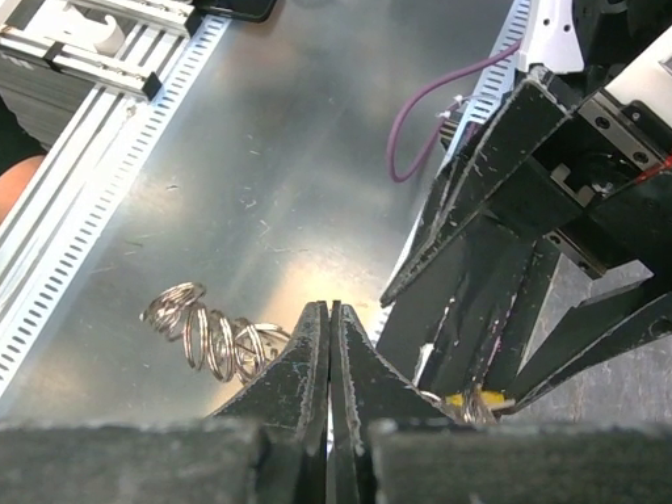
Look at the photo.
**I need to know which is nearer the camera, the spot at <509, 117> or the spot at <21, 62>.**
The spot at <509, 117>.

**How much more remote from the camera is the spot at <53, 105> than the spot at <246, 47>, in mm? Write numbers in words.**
Nine hundred forty-six millimetres.

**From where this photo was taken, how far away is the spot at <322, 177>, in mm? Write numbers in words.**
Six hundred sixty-three millimetres.

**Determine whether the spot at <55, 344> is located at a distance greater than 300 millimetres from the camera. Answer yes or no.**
Yes.

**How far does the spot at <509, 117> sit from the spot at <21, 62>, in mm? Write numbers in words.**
Seven hundred eighty millimetres.

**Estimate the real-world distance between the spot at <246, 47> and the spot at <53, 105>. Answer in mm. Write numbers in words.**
One thousand two hundred seven millimetres.

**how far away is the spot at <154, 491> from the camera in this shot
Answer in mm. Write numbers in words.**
Thirty-two millimetres.

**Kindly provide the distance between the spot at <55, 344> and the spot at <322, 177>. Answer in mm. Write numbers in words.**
Three hundred fifty-five millimetres.

